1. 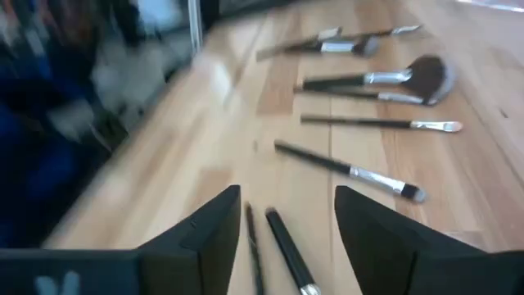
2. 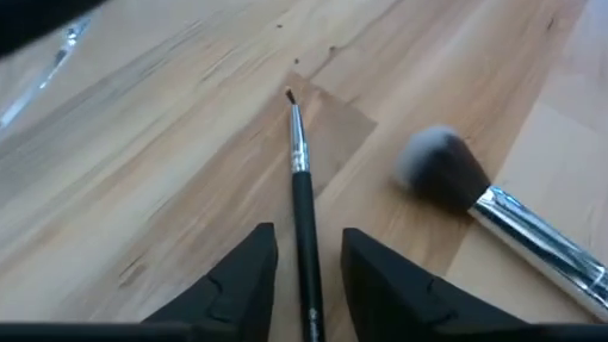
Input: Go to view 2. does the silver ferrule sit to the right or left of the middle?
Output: Right.
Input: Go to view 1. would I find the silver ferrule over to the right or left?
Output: Right.
